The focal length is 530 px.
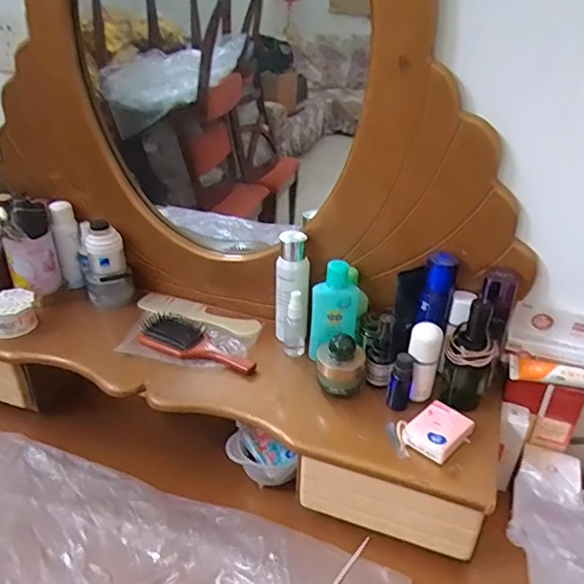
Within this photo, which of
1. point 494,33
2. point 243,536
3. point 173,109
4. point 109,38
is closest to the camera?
point 494,33

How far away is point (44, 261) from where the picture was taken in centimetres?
81.4

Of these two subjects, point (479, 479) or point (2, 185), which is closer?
point (479, 479)

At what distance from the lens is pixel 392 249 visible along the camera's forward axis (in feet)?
2.319

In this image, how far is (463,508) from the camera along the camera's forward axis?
0.594m

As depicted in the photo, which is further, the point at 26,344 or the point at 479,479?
the point at 26,344

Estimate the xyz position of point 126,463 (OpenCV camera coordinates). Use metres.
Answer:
(-0.260, 0.271, 0.831)

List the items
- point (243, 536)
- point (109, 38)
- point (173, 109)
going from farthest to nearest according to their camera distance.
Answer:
point (173, 109) → point (109, 38) → point (243, 536)

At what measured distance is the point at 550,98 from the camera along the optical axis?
0.582m

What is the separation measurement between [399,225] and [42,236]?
0.530 metres

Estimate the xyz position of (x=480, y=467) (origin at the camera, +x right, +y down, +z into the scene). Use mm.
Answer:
(213, 199, 598)

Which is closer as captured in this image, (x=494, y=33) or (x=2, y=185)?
(x=494, y=33)

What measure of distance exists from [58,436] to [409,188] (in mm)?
645

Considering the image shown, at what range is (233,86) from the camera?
7.298ft

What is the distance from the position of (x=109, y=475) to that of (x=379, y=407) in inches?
14.73

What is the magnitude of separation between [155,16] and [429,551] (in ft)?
7.702

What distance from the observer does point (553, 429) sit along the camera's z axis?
700mm

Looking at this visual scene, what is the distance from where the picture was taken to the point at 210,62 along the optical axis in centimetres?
188.8

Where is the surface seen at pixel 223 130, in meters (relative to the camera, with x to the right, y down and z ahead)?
(-0.279, -0.659, 2.148)

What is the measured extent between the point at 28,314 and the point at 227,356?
302 mm

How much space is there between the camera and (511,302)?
66.2 cm

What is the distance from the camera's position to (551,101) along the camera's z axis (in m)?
0.583

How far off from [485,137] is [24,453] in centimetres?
73.5
